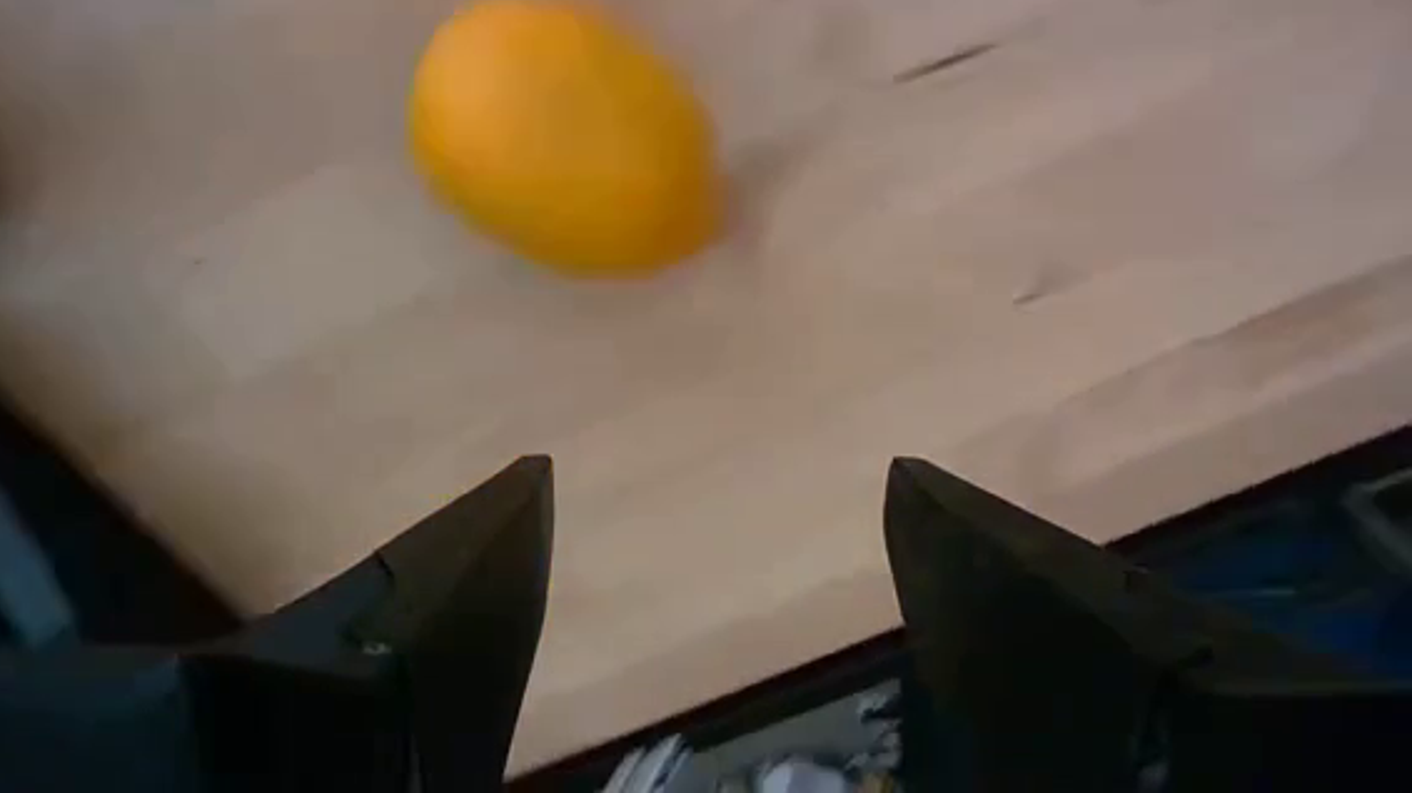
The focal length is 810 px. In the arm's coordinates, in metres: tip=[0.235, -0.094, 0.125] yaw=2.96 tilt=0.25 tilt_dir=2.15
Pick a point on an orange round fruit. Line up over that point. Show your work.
Orange round fruit: at (562, 133)
Going straight down, the gripper lands at: (596, 233)
Error right in the picture ≈ -0.007 m
Error up in the picture ≈ 0.025 m
Picture right, in the arm's axes = (cos(yaw), sin(yaw)) = (cos(2.96), sin(2.96)) = (-0.984, 0.181)
Picture up, in the arm's axes = (-sin(yaw), cos(yaw)) = (-0.181, -0.984)
Move = error right × picture right + error up × picture up = -0.007 × (-0.984, 0.181) + 0.025 × (-0.181, -0.984) = (0.002, -0.026) m
Goal = tip + move = (0.235, -0.094) + (0.002, -0.026) = (0.237, -0.120) m
Length of the move = √(0.002² + (-0.026)²) = 0.026 m
Lined up before the move (within 0.02 m)? 0.026 ≥ 0.02, so no
